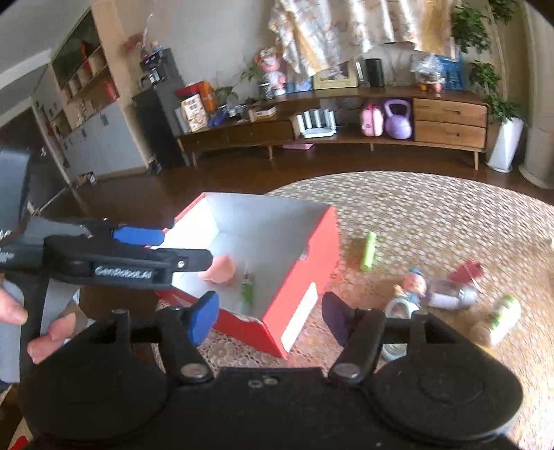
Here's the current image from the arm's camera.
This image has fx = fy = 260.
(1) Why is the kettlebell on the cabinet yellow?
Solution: It's purple, not yellow.
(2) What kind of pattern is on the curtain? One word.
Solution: Floral
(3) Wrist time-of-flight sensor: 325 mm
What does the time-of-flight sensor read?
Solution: The time-of-flight sensor reads 325 mm.
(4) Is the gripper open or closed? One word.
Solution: Open
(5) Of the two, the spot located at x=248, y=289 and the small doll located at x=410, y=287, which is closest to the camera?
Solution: The small doll
